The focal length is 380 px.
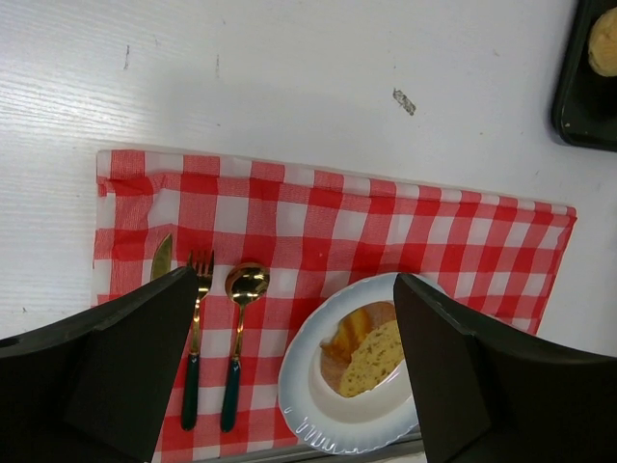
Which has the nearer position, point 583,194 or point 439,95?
point 439,95

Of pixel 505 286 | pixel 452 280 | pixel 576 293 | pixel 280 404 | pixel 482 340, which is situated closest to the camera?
pixel 482 340

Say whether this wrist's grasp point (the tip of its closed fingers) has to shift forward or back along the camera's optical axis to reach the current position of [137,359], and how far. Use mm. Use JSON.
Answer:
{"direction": "back", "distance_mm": 55}

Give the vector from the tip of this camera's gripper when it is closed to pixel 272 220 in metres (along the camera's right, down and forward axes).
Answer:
(-0.026, -0.029, 0.183)

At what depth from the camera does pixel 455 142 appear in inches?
15.38

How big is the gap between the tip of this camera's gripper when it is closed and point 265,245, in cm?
19.0

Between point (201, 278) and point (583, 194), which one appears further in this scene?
point (583, 194)

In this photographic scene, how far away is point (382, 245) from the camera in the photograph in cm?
37.3

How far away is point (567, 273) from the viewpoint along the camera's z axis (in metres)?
0.512

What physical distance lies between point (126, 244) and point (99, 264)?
0.026 meters

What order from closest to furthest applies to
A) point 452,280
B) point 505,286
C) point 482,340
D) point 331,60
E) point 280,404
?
point 482,340 < point 331,60 < point 280,404 < point 452,280 < point 505,286

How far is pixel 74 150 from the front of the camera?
0.276 metres

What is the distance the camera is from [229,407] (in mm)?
372

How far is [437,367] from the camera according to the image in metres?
0.105

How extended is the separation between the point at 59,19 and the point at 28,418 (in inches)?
11.33

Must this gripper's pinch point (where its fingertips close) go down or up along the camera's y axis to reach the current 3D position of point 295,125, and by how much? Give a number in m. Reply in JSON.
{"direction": "up", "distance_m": 0.111}

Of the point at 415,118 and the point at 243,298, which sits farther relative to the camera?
the point at 415,118

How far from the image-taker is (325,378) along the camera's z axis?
39.4 centimetres

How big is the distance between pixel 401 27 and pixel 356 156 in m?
0.121

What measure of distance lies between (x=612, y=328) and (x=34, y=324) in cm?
75.8

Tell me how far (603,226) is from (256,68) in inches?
19.93

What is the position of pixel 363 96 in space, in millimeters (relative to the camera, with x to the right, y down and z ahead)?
(50, -125, 342)

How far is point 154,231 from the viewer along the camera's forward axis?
30.2cm

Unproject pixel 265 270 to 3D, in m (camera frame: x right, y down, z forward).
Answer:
(-0.038, 0.031, 0.336)

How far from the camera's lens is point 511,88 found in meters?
0.397

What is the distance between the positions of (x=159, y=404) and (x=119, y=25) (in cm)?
26.6

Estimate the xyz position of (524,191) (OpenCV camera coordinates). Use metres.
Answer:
(0.255, -0.051, 0.443)
